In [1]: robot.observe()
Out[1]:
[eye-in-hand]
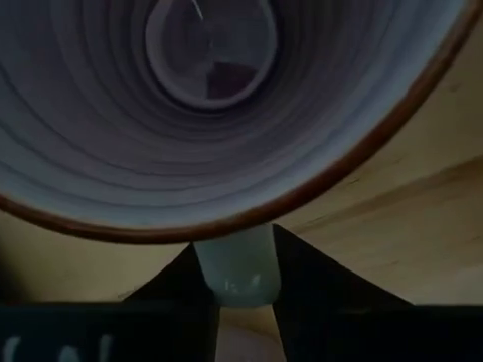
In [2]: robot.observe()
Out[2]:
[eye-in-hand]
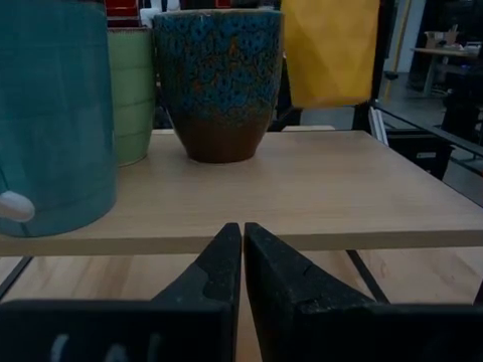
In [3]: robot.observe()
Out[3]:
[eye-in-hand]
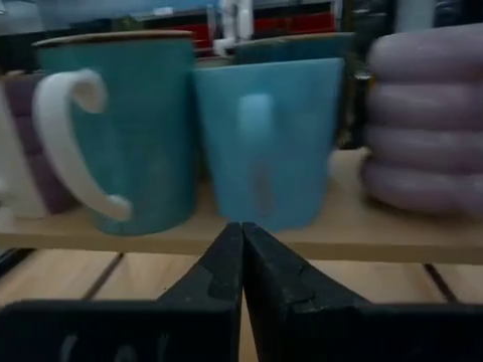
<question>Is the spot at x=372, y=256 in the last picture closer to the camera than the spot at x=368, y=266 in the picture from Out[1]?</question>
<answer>No</answer>
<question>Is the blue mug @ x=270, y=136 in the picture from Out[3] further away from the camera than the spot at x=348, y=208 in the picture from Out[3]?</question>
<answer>No</answer>
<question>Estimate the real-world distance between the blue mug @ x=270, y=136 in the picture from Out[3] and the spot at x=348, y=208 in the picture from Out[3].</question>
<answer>Roughly 0.093 meters</answer>
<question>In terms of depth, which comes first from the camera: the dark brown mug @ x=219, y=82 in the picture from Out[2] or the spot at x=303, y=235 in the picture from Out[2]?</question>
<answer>The spot at x=303, y=235 in the picture from Out[2]</answer>
